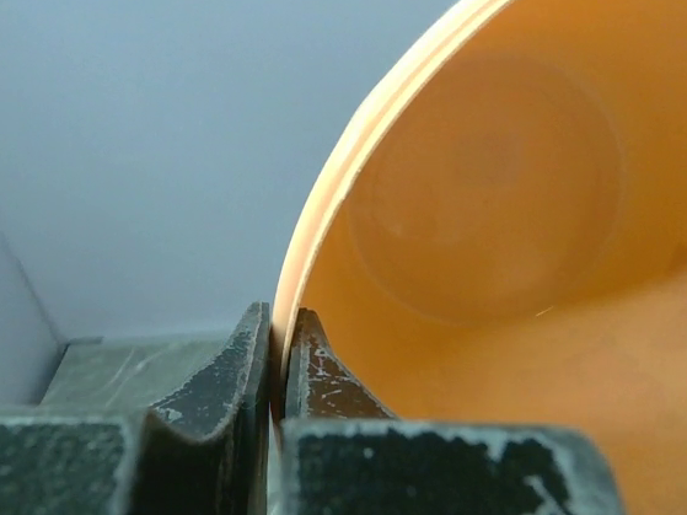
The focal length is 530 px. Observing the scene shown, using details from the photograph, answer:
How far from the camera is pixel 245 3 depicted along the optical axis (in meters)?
0.56

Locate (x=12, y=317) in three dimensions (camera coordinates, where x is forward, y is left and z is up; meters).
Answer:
(0.728, 0.474, -0.086)

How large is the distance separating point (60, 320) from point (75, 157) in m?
0.30

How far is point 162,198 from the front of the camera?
2.333ft

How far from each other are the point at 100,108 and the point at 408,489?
0.70 meters

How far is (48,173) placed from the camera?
2.224 ft

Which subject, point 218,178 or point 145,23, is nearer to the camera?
point 145,23

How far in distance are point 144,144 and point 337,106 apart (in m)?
0.25

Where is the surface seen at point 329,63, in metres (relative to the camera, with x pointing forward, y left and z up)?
(0.611, 0.016, 0.224)

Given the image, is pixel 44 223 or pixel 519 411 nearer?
pixel 519 411

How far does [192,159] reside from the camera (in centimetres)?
67.7

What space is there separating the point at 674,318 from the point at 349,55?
504mm

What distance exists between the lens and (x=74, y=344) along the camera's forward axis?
0.84 m

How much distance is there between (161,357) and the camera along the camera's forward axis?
791mm

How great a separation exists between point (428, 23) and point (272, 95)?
0.640 feet

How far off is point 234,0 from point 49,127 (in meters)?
0.28

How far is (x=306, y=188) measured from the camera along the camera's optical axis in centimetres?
71.2

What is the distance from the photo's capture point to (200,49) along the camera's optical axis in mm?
592

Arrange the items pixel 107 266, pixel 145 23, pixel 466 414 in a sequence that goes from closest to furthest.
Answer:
pixel 466 414 < pixel 145 23 < pixel 107 266

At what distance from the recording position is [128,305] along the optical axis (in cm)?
82.1

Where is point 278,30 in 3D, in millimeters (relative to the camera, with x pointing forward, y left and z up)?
(584, 73, 253)

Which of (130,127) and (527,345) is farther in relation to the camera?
(130,127)

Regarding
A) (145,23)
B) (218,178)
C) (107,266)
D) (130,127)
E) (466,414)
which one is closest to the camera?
(466,414)
